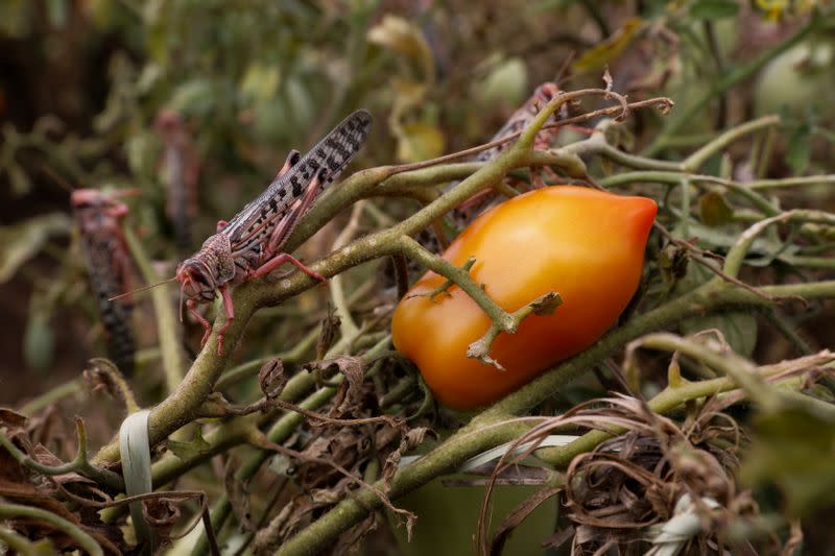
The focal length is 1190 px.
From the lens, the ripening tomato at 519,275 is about 0.270 meters away.
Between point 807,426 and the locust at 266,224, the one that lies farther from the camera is the locust at 266,224.
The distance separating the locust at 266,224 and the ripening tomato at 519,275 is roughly 0.060 meters.
